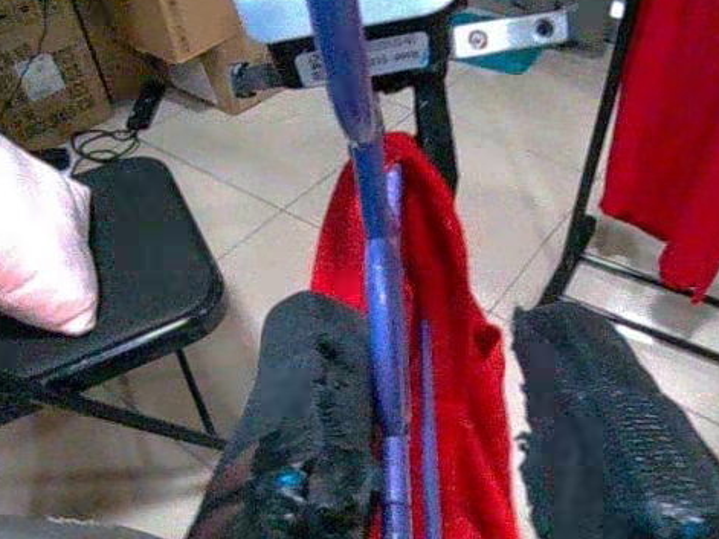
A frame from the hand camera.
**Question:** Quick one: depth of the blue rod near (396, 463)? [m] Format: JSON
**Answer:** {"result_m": 0.088}

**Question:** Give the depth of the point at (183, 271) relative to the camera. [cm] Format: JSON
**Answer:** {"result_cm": 83.1}

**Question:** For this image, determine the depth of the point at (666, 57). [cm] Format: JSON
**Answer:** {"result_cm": 89.7}

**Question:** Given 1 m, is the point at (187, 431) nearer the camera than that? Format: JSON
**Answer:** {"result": true}

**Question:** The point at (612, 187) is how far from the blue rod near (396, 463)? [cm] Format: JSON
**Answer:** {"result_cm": 107.0}

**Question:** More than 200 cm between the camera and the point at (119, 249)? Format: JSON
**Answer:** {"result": false}

